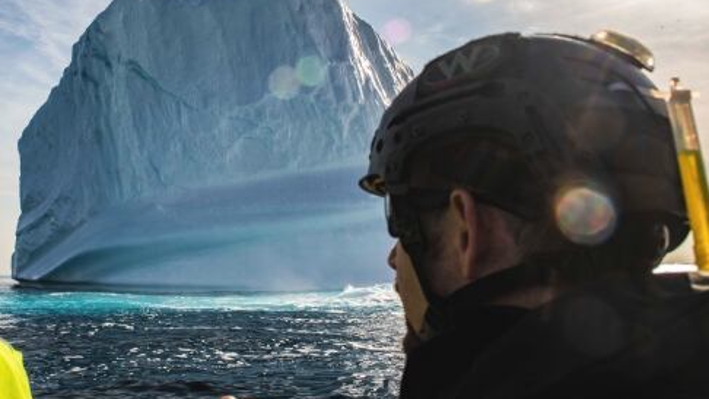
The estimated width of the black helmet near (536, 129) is 18 centimetres.
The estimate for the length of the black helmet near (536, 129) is 29 centimetres.
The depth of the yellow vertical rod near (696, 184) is 72 centimetres.
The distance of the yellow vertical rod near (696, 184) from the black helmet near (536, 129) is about 21 centimetres.
